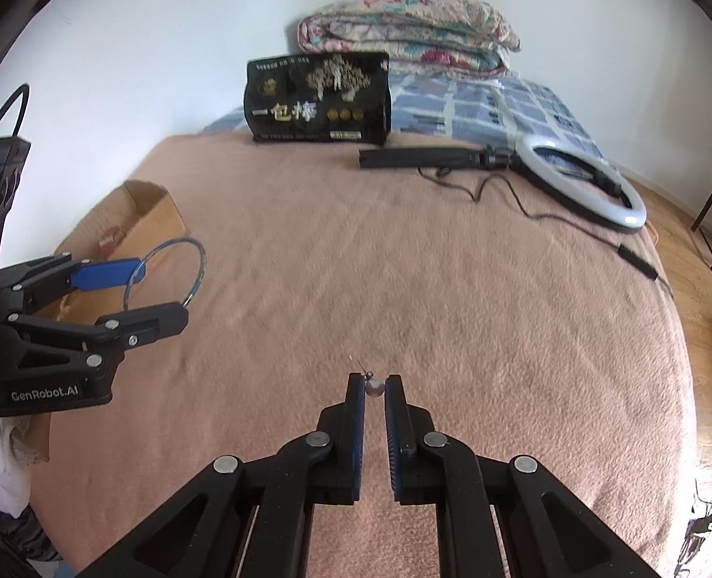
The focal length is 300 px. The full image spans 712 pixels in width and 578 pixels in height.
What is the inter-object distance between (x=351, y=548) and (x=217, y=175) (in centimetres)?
48.7

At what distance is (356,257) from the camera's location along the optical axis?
27.7 centimetres

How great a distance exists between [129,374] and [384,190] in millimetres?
344

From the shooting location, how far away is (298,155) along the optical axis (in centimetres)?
41.3

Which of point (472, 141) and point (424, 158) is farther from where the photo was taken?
point (472, 141)

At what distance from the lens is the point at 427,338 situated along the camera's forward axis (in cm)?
21.9

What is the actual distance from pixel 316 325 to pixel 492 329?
14.2 centimetres

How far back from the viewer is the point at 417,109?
57.0 centimetres

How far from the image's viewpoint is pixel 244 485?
2.42 inches

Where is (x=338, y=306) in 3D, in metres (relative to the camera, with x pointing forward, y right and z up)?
(0.244, -0.015, -0.014)

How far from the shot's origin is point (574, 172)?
0.392 meters

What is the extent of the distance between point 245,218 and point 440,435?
0.322 m

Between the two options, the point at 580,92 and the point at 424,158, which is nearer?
the point at 424,158

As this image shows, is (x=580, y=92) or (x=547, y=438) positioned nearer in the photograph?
(x=547, y=438)

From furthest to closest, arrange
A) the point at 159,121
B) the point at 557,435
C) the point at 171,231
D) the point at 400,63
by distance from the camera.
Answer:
the point at 400,63 > the point at 159,121 > the point at 171,231 > the point at 557,435

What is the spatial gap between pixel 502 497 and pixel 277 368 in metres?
0.185

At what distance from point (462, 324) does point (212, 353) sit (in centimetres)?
20.7

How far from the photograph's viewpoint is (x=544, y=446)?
0.157 m

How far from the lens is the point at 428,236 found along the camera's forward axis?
289 mm

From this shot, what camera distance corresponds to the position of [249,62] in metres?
0.361

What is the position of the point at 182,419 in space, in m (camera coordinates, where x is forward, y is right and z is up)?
(0.189, -0.139, -0.101)

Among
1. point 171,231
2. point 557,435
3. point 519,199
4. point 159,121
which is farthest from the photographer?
point 159,121

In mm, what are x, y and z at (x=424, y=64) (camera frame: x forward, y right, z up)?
(776, 220, 771)
